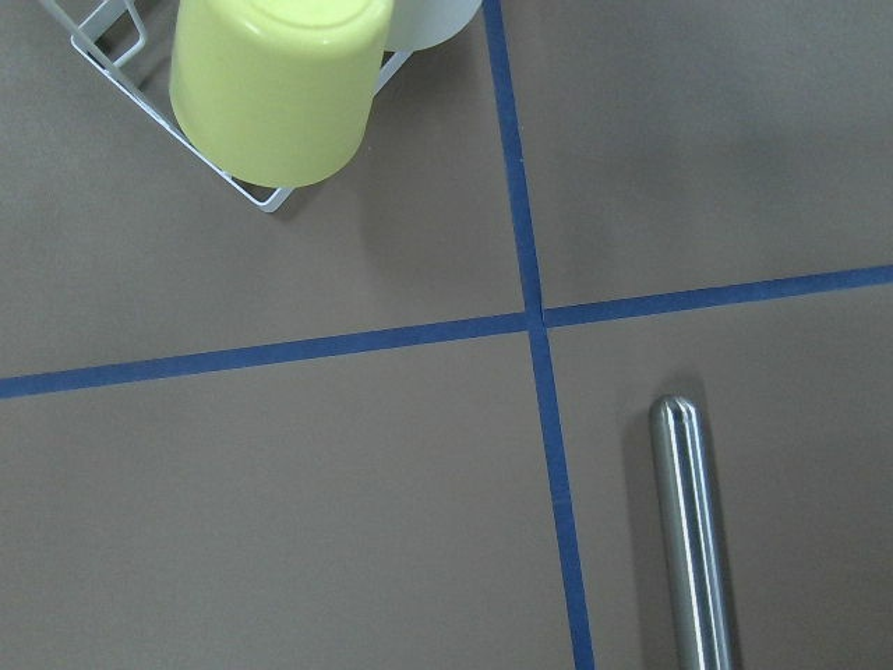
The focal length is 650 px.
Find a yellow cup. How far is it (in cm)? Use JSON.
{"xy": [274, 77], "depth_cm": 19.4}
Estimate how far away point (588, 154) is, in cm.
34.1
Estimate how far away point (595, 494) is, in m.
0.329
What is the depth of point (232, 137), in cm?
22.7
